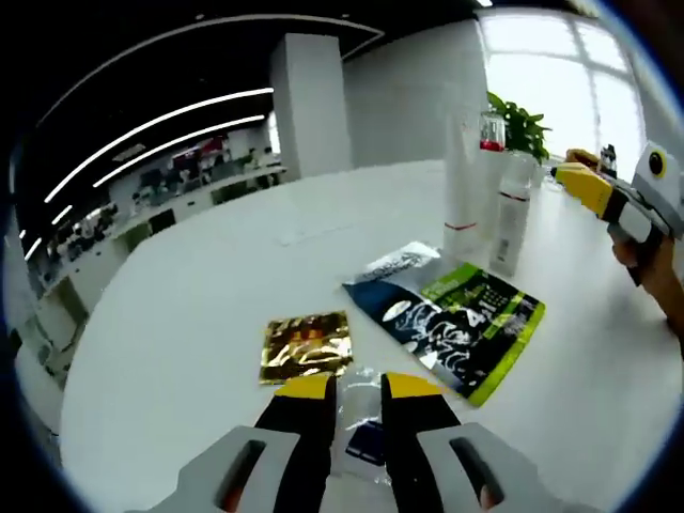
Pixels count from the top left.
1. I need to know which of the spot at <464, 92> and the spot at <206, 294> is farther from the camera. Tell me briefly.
The spot at <464, 92> sits farther back.
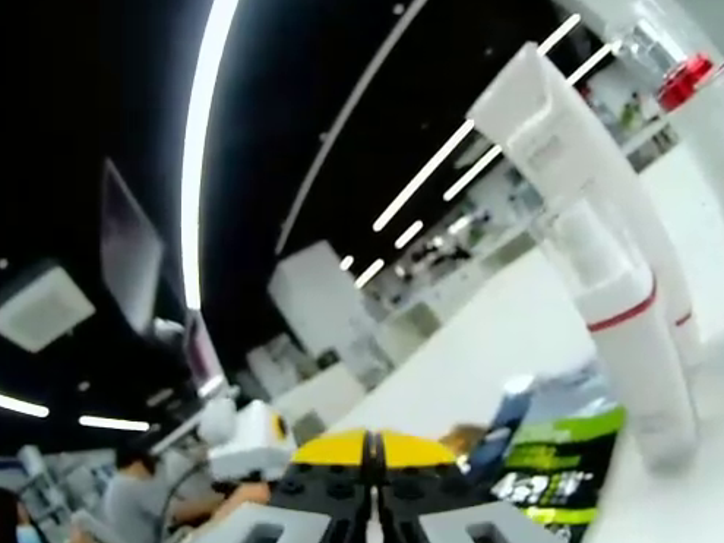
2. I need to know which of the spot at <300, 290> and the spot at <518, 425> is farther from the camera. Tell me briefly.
The spot at <300, 290> sits farther back.
